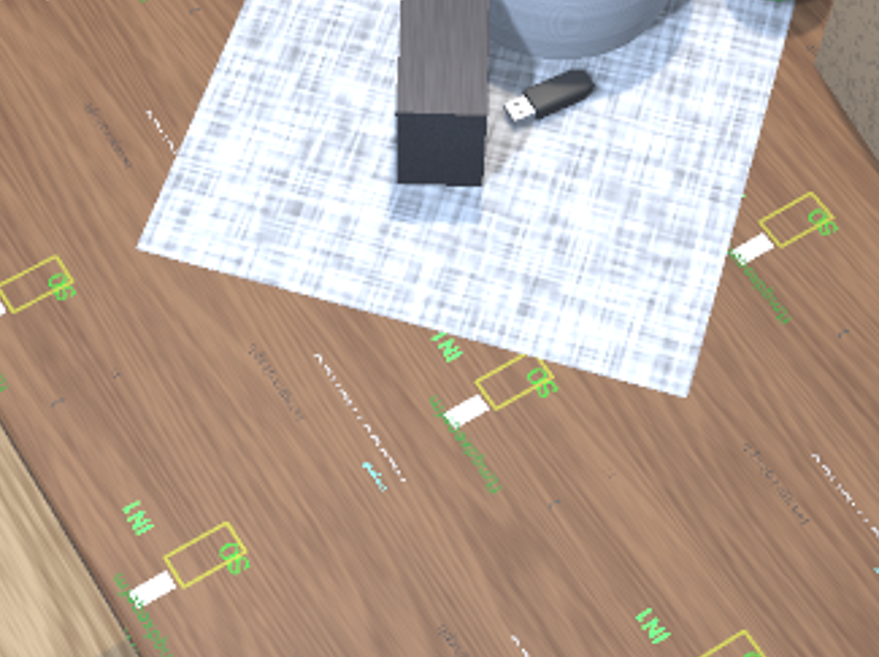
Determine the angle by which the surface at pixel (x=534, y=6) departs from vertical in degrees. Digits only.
4
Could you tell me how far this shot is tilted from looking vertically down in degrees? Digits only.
29
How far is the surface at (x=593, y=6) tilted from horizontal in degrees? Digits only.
87
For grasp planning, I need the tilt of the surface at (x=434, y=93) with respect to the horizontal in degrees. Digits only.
0
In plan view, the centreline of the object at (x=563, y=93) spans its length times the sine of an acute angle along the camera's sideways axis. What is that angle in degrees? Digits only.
60
